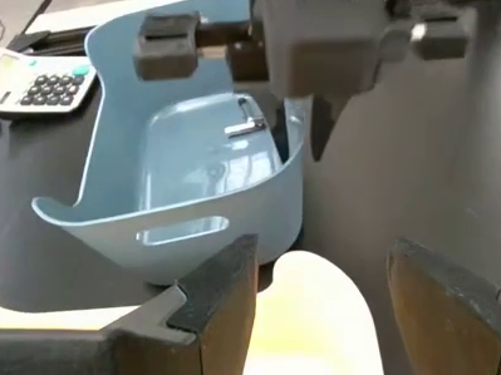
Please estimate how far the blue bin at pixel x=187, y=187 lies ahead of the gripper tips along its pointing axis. 28.9 cm
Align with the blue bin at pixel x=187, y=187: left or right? left
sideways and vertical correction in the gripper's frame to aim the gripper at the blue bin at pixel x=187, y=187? 11.2 cm to the left / 8.6 cm down
